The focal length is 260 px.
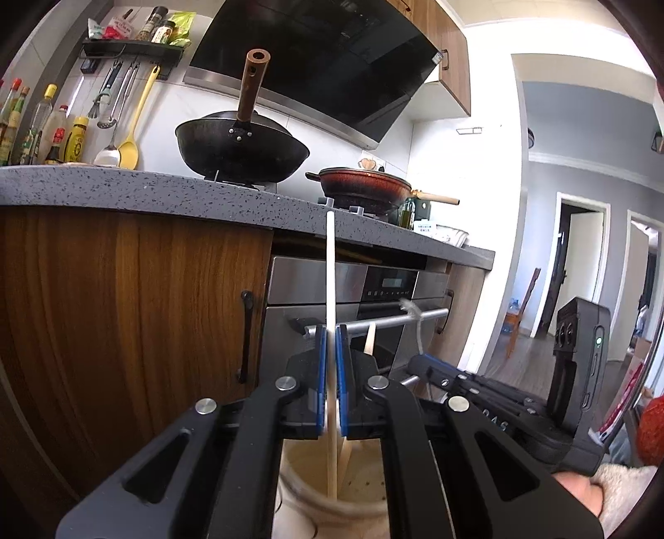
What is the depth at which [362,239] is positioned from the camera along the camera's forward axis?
42.7cm

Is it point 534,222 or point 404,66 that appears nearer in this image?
point 404,66

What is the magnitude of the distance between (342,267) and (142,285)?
323 mm

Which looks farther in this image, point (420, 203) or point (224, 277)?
point (420, 203)

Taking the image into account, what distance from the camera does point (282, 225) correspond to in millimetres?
328

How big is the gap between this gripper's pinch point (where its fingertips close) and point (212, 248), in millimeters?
237

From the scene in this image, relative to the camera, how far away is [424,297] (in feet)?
2.20

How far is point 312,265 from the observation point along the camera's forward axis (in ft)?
1.34

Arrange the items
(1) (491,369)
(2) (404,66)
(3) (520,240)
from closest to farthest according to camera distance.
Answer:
(2) (404,66) < (3) (520,240) < (1) (491,369)

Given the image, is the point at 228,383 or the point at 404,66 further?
the point at 404,66

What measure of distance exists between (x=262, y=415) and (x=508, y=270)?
1.20 metres

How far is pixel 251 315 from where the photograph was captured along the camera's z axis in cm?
33.9

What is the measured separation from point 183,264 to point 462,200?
4.020 feet

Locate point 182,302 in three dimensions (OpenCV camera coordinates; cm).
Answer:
(-19.0, 3.9, 29.2)

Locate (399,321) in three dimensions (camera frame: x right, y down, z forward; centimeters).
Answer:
(15.3, 10.6, 53.2)

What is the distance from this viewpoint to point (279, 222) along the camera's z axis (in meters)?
0.33

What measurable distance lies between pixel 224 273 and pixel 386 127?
3.487ft

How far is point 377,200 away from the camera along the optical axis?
76.4 centimetres

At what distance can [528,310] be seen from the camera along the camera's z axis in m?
2.75

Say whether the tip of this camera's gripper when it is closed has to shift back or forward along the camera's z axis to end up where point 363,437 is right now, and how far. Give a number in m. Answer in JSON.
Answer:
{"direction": "back", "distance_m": 0.064}

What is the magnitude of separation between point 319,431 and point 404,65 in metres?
1.22

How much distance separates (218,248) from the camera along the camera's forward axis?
309 millimetres

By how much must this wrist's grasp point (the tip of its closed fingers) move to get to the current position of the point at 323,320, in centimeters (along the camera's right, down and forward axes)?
(-1.0, 5.1, 32.0)

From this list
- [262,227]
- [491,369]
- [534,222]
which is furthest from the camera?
[534,222]

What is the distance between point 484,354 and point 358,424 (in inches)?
48.81

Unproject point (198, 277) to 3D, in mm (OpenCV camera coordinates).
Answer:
(-168, 7, 300)

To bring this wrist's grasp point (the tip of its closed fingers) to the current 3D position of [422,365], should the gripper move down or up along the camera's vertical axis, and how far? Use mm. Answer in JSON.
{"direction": "down", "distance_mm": 43}
